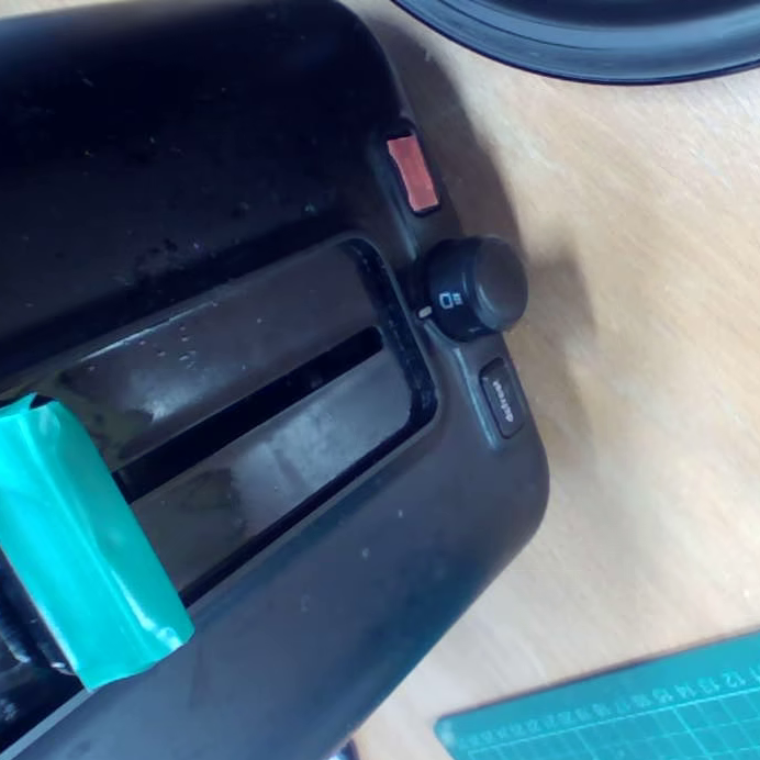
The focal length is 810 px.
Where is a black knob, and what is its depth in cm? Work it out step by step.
Location: (475, 265)
Edges: (469, 238), (486, 332)
Span in pixels = sqrt((486 - 469)^2 + (332 - 238)^2) = 96 px
Actual span: about 3.2 cm
Depth = focal length * actual span / span in pixels = 810 * 3.2 / 96 = 27.0 cm
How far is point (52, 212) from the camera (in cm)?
18.5
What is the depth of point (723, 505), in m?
0.336
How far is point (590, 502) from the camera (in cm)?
37.8
